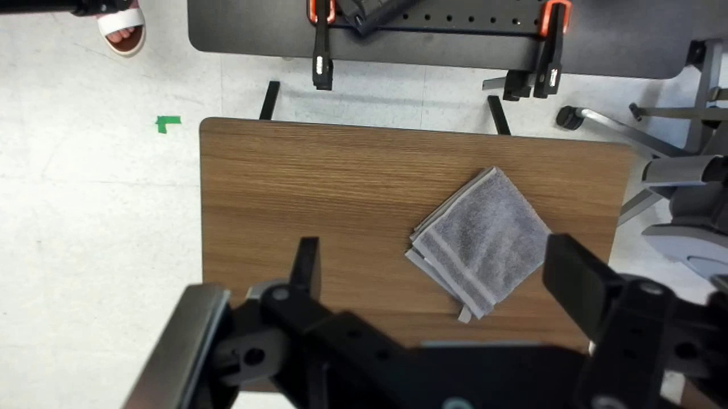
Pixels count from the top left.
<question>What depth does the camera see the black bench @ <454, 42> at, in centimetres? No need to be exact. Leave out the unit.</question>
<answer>52</answer>
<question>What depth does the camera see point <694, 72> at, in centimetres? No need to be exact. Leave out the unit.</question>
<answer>119</answer>
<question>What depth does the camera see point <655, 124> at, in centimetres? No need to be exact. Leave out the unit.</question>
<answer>121</answer>
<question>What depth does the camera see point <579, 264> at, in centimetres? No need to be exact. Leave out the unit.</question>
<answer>14</answer>
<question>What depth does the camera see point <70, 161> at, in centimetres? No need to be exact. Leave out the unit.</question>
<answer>127</answer>
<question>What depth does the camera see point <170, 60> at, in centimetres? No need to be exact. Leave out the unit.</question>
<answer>121</answer>
